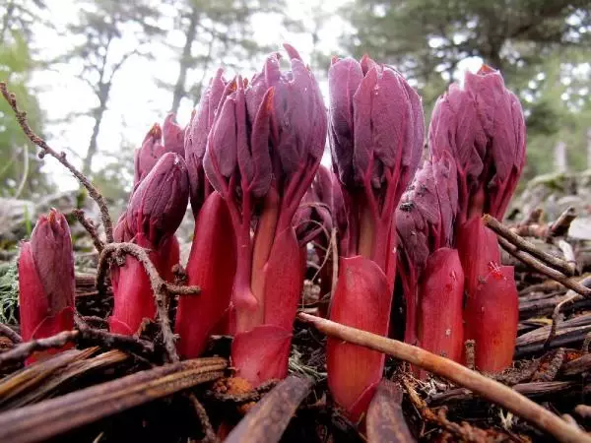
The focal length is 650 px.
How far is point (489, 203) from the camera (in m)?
0.273
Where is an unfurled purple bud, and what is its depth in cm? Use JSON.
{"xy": [481, 142], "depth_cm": 26.6}
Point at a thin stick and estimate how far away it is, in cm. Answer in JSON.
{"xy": [156, 287], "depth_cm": 21.6}
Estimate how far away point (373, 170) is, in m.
0.232
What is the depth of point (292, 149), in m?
0.225
